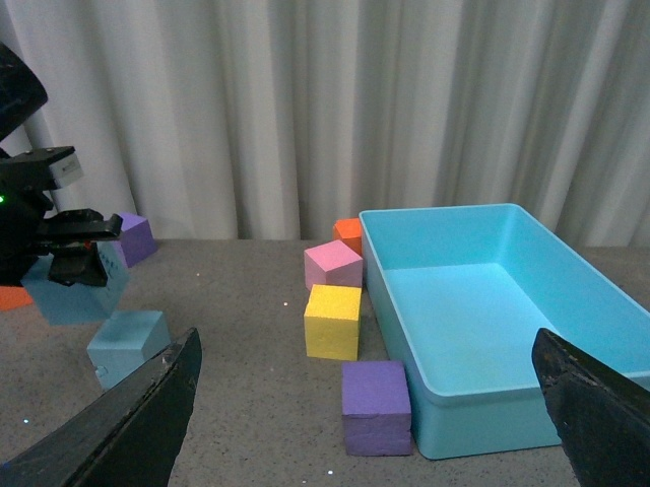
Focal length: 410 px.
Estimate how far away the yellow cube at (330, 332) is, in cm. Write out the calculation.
Actual size: about 8.1 cm
Edges: (329, 357), (334, 287)
Size in the image = sqrt((334 - 329)^2 + (357 - 287)^2) = 70 px
Depth = focal length * actual size / size in the image = 410 * 8.1 / 70 = 47.4 cm
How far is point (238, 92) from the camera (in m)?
0.622
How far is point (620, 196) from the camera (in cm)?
64.6
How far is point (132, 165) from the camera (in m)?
0.675
